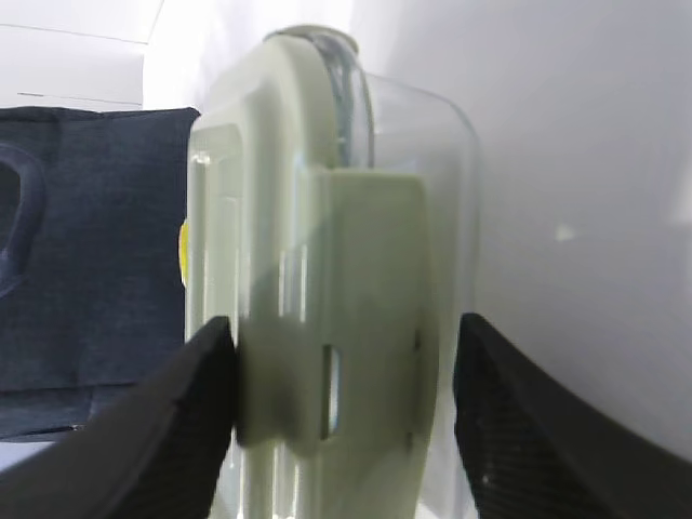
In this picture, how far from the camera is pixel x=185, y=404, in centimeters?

around 8.3 cm

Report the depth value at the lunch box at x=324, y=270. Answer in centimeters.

around 8.9 cm

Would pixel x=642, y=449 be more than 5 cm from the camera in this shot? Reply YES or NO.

YES

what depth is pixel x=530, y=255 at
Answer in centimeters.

around 12.3 cm

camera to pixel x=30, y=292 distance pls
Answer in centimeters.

around 32.5 cm

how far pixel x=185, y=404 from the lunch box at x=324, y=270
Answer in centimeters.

around 3.0 cm

